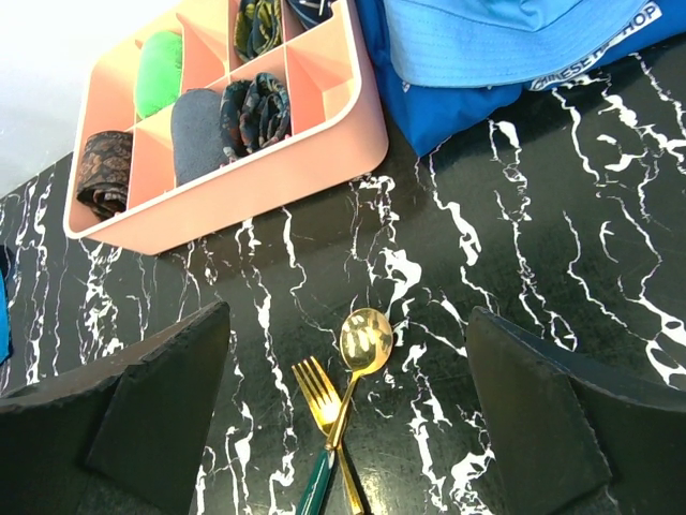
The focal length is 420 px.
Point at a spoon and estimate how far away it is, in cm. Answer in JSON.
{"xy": [366, 333], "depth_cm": 28.4}
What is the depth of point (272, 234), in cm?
38.2
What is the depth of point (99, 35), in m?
0.456
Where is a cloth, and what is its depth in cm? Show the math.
Location: (105, 161)
Edge pixels: (99, 216), (109, 131)
Span in pixels = √((109 − 99)² + (216 − 131)²) = 86 px
True span ≈ 8.3 cm
Distance = focal length × true span ÷ span in pixels = 420 × 8.3 ÷ 86 = 40.5 cm
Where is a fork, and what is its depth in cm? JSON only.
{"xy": [319, 394], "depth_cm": 31.1}
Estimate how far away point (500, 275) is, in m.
0.283
